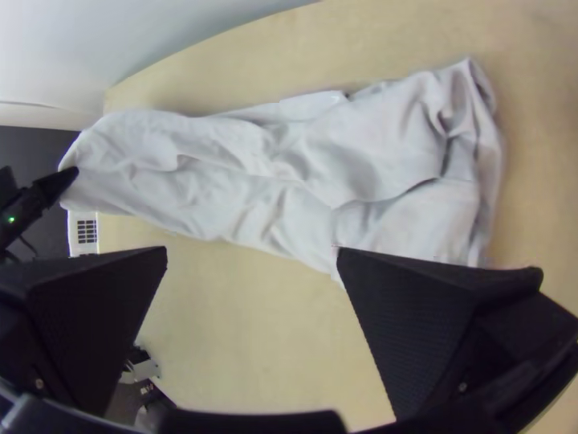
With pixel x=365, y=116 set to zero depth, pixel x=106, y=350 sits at -0.163 m.
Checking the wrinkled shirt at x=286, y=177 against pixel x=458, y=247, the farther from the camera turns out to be the wrinkled shirt at x=286, y=177.
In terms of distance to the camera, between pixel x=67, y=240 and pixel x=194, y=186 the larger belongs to pixel x=67, y=240.
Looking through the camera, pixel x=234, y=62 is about 0.326 m away.
